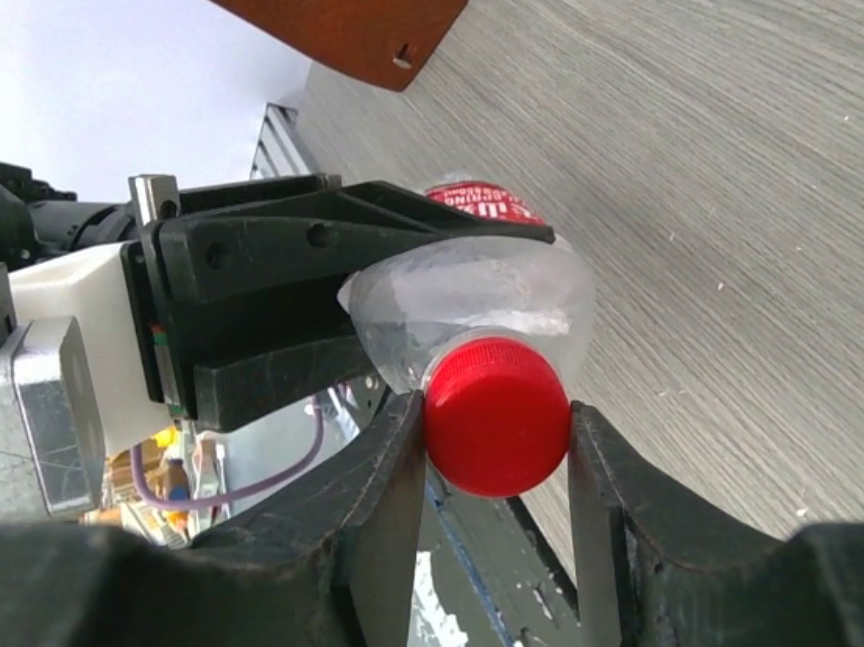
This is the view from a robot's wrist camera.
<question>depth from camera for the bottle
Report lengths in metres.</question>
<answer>0.185m.</answer>
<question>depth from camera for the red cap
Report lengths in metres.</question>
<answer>0.131m.</answer>
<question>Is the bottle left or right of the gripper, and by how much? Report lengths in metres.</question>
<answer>0.008m left.</answer>
